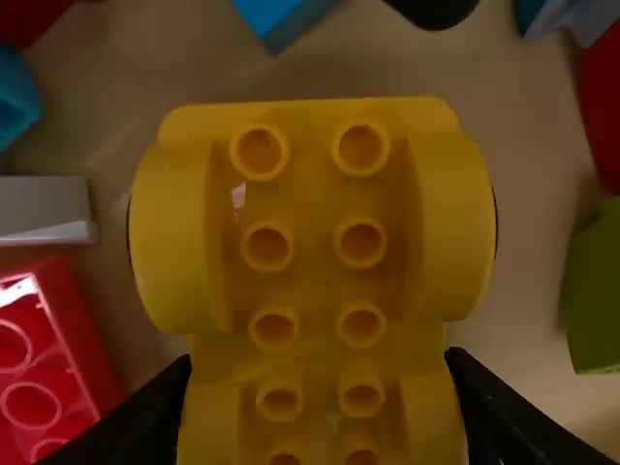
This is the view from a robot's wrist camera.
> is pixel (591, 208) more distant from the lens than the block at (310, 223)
yes
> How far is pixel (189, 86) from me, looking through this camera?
It's 7.9 centimetres away.
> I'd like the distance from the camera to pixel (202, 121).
Looks like 6.2 centimetres.
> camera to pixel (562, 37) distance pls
Depth: 7.8 centimetres.
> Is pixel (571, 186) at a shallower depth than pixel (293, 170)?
no
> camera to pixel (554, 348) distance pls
Maybe 9.7 centimetres.
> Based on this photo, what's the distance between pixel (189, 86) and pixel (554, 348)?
10.9 centimetres
